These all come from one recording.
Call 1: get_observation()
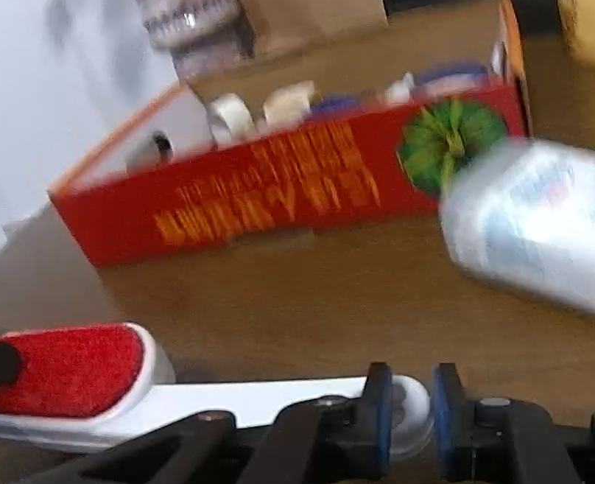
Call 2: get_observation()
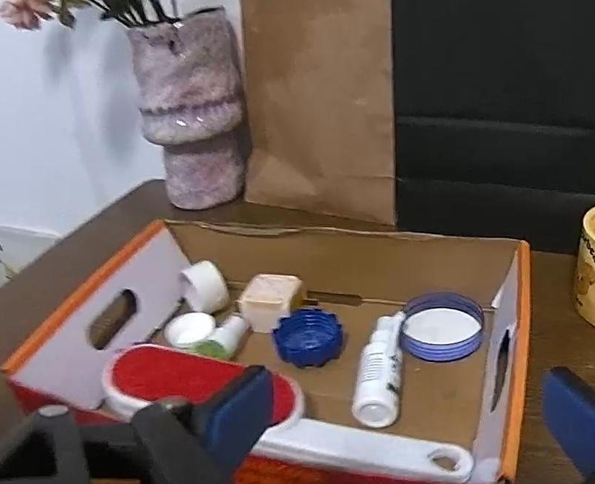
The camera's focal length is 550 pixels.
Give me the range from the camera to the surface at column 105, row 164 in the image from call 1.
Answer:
43.1 centimeters
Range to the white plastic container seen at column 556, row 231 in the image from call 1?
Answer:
18.0 centimeters
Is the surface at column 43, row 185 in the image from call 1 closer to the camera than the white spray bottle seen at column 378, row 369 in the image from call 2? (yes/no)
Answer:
no
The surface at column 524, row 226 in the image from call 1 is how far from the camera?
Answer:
19.0 centimeters
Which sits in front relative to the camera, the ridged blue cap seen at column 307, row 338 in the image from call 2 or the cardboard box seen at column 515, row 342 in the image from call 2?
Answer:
the cardboard box
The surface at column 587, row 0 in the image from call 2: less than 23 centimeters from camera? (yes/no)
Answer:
no
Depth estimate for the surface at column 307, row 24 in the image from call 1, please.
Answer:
65.1 centimeters
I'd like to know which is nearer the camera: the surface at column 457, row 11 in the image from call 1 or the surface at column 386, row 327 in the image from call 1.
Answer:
the surface at column 386, row 327 in the image from call 1
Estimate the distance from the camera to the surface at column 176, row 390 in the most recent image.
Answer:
32.2 centimeters
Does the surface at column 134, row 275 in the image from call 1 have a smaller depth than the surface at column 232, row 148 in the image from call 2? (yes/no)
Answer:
yes
